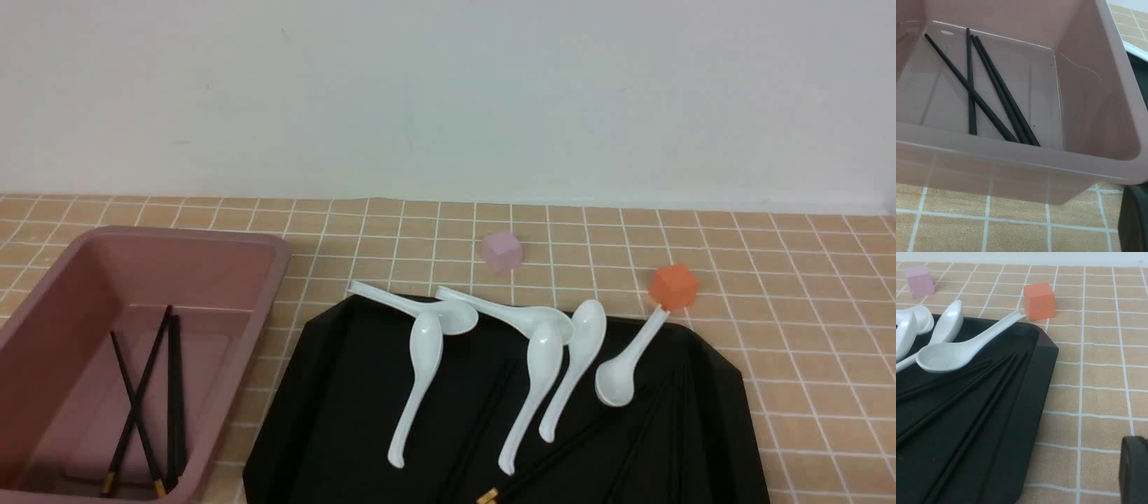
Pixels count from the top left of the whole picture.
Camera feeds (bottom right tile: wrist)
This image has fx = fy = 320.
width (the pale pink cube at pixel (919, 280)): 0.041 m
gripper opening for the orange cube at pixel (1038, 301): 0.044 m
lens-to-pale pink cube at pixel (919, 280) distance: 0.528 m
